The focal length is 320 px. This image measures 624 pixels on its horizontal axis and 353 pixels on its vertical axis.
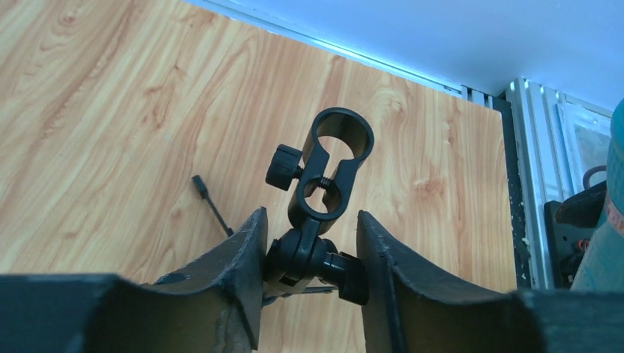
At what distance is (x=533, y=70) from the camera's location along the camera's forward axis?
49.2 centimetres

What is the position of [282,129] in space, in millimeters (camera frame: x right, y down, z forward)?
(-40, -56, 356)

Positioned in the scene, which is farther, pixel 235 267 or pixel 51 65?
pixel 51 65

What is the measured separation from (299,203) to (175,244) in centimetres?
20.4

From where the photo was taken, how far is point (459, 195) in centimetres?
38.3

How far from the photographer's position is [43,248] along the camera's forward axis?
0.26m

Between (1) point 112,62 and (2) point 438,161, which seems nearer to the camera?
(1) point 112,62

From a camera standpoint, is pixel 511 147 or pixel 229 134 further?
pixel 511 147

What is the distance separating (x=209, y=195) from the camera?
1.001 ft

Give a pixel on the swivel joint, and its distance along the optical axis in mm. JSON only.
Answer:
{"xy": [301, 257], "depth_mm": 115}

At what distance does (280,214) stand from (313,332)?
112mm

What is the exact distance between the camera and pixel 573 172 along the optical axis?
0.45 metres

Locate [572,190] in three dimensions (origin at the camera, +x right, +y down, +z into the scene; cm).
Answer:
(34.9, 1.5, 43.2)

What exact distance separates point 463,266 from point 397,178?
0.12m

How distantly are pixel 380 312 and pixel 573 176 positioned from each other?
49.6 cm

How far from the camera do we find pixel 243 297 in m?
0.08

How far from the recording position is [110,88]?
1.060 feet

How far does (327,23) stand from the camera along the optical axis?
479mm
